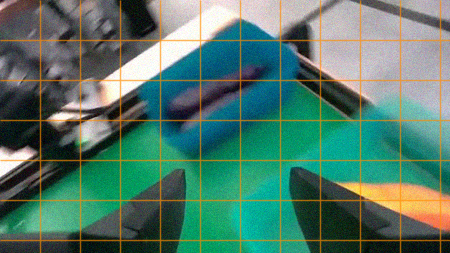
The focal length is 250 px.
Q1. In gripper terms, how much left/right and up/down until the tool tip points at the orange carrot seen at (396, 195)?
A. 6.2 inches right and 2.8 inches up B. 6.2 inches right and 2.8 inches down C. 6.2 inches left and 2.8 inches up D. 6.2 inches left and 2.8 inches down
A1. B.

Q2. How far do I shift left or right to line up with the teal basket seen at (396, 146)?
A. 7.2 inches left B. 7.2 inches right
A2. B.

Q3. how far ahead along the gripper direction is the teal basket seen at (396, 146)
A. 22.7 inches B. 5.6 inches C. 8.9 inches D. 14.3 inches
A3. B.

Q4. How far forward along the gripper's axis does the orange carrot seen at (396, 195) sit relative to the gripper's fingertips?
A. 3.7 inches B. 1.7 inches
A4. A.

